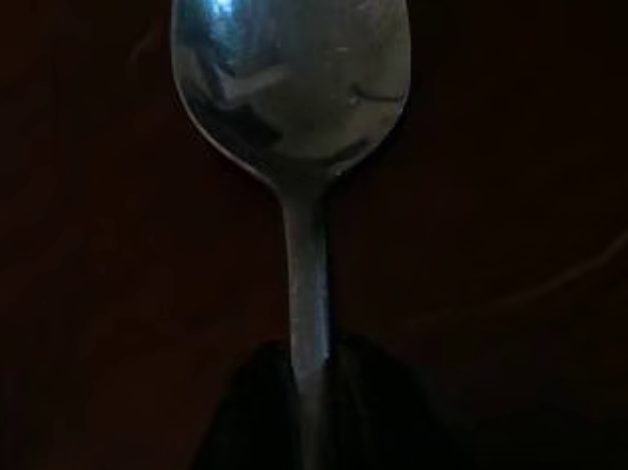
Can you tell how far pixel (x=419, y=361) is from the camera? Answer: 11.4 centimeters from the camera.
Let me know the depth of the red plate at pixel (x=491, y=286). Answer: This photo doesn't show any red plate.
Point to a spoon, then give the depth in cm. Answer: (x=292, y=2), 11.6 centimeters
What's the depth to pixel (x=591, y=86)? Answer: Pixel (x=591, y=86) sits about 12.7 centimeters away.
